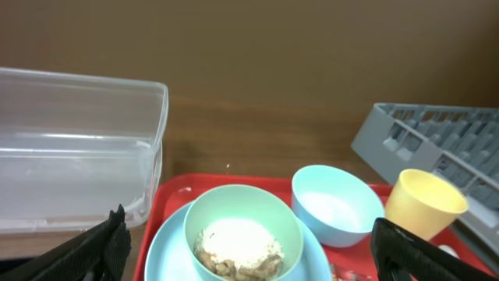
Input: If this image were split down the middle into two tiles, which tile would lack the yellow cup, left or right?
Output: left
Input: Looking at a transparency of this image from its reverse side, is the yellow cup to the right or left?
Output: left
